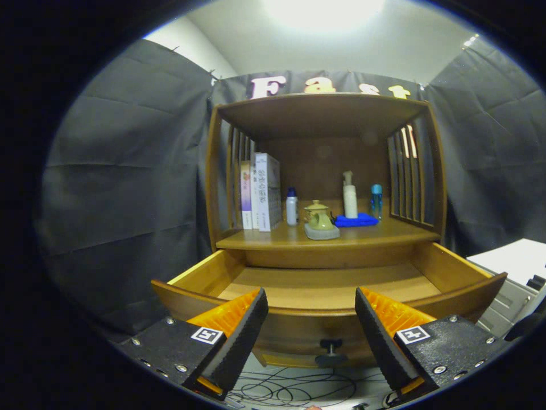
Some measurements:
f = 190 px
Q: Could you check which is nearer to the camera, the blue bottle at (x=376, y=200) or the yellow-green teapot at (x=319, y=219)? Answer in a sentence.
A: Between the yellow-green teapot at (x=319, y=219) and the blue bottle at (x=376, y=200), the nearer to the camera turns out to be the yellow-green teapot.
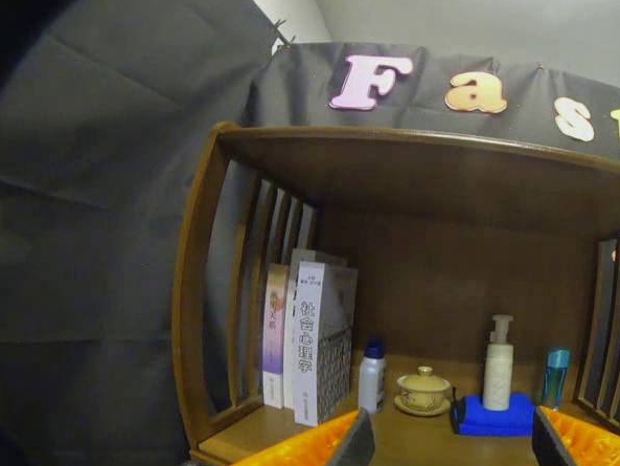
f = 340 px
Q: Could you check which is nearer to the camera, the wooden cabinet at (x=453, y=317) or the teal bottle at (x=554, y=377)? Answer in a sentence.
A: Between the teal bottle at (x=554, y=377) and the wooden cabinet at (x=453, y=317), the nearer to the camera turns out to be the teal bottle.
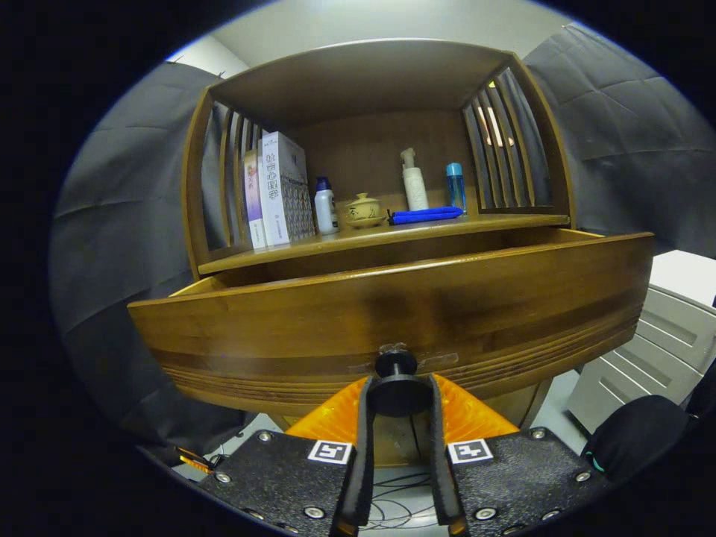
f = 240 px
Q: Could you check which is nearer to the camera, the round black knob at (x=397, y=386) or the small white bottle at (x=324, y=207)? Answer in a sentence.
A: Between the small white bottle at (x=324, y=207) and the round black knob at (x=397, y=386), the nearer to the camera turns out to be the round black knob.
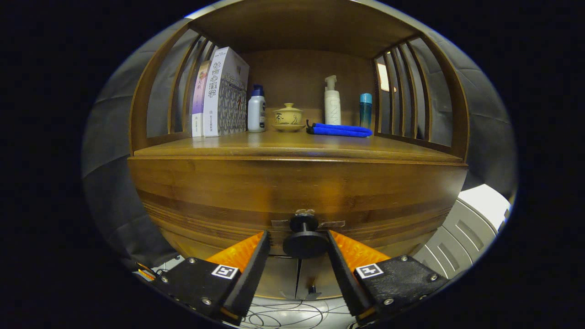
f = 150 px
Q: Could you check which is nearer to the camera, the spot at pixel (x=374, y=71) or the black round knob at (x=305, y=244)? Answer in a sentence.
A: Between the black round knob at (x=305, y=244) and the spot at pixel (x=374, y=71), the nearer to the camera turns out to be the black round knob at (x=305, y=244).
